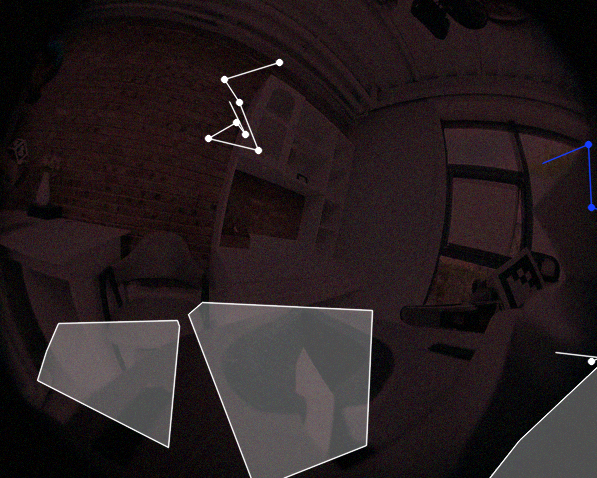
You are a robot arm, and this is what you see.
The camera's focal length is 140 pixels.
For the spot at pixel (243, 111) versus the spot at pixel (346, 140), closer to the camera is the spot at pixel (243, 111).
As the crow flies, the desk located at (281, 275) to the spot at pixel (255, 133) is 77 cm.
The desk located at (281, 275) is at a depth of 57 cm.
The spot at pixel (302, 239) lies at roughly 125 cm from the camera.
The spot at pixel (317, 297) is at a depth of 72 cm.
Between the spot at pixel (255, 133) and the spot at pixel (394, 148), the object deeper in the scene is the spot at pixel (394, 148).
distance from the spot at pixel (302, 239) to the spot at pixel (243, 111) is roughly 119 cm
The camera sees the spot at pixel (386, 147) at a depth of 126 cm.
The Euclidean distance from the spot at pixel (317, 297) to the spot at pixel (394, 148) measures 165 cm.
